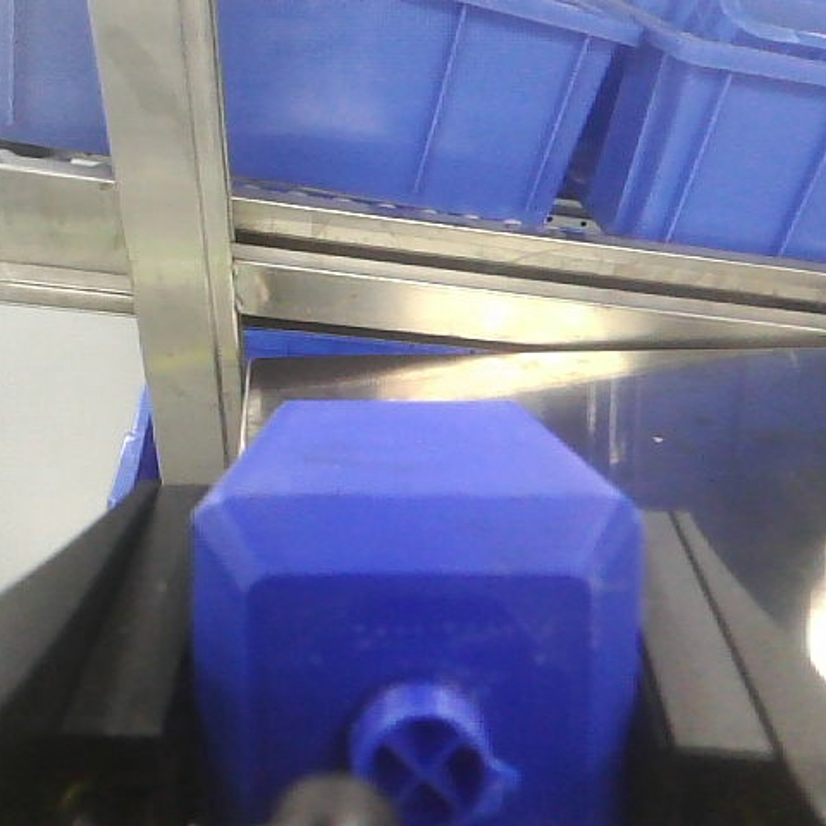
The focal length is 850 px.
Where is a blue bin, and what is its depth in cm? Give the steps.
Position in the image: (745, 150)
Endpoints: (767, 254), (810, 59)
Apparent size = √((810 - 767)² + (254 - 59)²) = 200 px
Actual size ≈ 14.8 cm
Depth = focal length × actual size / apparent size = 850 × 14.8 / 200 = 62.9 cm
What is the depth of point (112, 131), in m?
0.478
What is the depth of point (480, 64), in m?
0.609
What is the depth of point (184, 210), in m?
0.512
